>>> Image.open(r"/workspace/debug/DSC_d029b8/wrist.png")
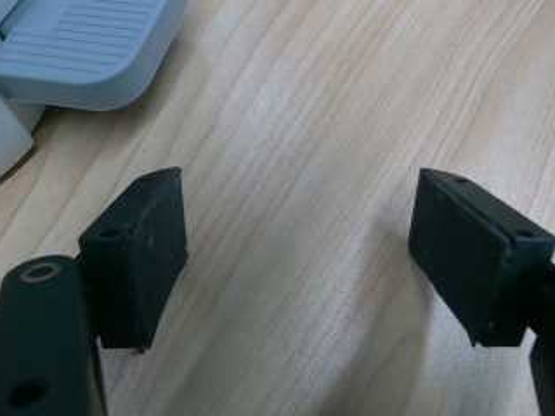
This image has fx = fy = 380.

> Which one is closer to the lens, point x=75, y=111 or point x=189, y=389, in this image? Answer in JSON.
{"value": "point x=189, y=389"}
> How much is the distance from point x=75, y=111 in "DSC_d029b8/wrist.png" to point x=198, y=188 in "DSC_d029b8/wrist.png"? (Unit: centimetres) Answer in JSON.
{"value_cm": 5}
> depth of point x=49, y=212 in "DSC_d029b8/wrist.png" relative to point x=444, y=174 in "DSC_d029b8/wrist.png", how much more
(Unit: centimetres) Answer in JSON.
{"value_cm": 2}
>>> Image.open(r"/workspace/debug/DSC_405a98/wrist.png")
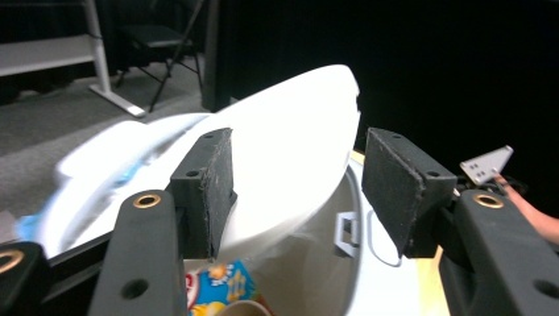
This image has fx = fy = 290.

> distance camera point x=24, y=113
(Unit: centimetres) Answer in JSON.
{"value_cm": 165}
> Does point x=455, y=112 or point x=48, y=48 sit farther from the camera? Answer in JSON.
{"value": "point x=48, y=48"}
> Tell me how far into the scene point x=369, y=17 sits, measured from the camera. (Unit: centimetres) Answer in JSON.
{"value_cm": 116}
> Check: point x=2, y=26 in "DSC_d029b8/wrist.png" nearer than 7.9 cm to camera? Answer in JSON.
{"value": false}
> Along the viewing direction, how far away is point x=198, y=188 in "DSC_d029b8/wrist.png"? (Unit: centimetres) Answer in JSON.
{"value_cm": 11}
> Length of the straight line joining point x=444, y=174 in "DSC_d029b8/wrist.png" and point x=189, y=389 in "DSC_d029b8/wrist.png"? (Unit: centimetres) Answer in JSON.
{"value_cm": 8}
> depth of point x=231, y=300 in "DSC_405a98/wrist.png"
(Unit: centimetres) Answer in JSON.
{"value_cm": 27}
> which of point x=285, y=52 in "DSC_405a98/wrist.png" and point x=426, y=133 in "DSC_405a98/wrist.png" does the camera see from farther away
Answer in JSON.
{"value": "point x=285, y=52 in \"DSC_405a98/wrist.png\""}
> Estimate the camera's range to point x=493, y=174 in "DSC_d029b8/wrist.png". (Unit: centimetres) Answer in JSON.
{"value_cm": 12}
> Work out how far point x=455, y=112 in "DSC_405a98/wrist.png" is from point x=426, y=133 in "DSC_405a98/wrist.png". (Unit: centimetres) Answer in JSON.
{"value_cm": 13}
